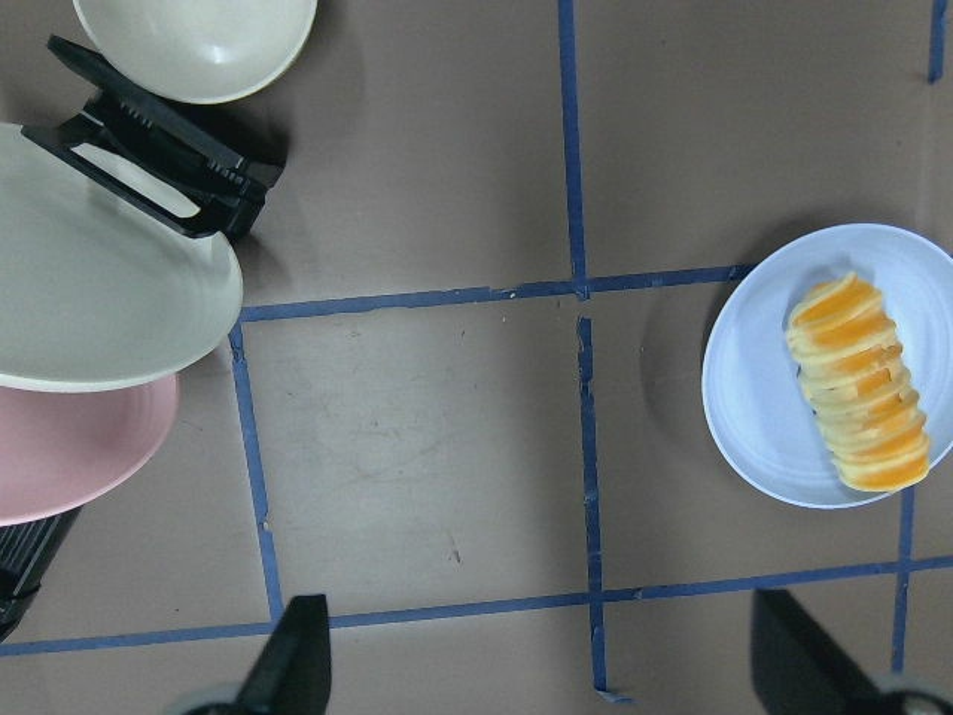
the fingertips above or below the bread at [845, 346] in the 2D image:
below
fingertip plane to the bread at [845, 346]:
12 inches
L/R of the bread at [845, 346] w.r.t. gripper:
right
